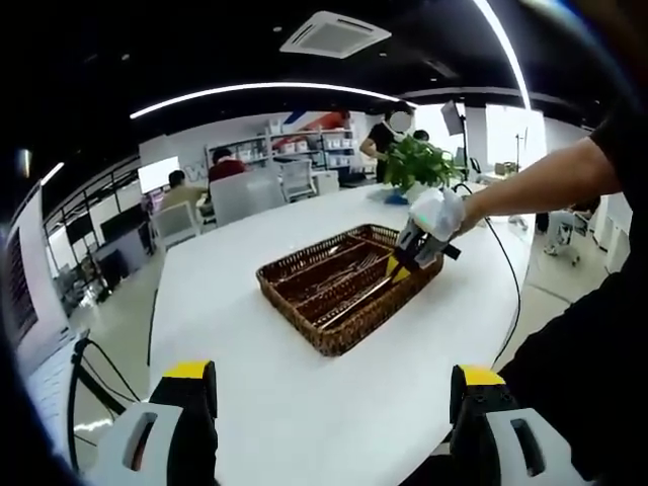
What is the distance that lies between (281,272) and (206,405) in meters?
0.421

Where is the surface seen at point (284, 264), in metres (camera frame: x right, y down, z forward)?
(-0.118, 0.007, 0.475)

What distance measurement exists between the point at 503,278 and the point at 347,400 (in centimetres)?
42.1

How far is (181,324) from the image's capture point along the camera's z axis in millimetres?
366

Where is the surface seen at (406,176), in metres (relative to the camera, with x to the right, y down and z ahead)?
(0.294, -0.357, 0.813)

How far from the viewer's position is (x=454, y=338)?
0.920 feet

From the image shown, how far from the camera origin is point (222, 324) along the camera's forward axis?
36.5cm

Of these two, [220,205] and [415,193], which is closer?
[415,193]

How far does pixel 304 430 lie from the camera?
0.619ft

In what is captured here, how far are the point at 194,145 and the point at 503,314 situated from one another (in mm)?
5308

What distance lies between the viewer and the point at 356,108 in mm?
4514

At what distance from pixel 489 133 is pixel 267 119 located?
4901 mm

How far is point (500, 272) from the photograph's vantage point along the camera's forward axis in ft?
1.314

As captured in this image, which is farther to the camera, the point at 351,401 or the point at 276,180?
the point at 276,180

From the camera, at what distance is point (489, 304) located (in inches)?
12.78

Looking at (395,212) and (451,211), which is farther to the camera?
(395,212)

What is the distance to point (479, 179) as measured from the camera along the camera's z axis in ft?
7.436
